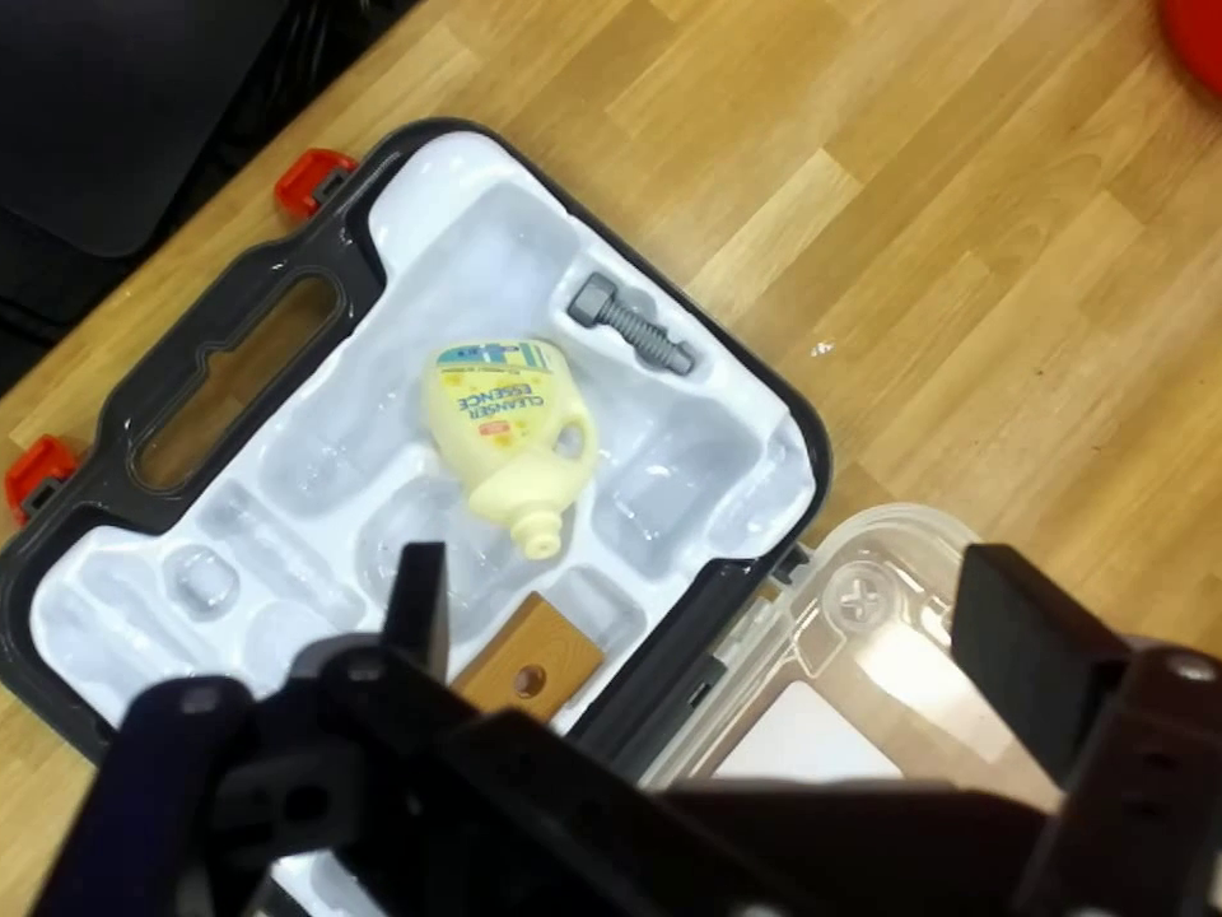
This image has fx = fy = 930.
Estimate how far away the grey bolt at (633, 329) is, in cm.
37.3
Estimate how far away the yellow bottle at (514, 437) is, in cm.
34.7
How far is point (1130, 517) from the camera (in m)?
0.44
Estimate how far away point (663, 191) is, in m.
0.43
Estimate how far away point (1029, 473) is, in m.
0.43
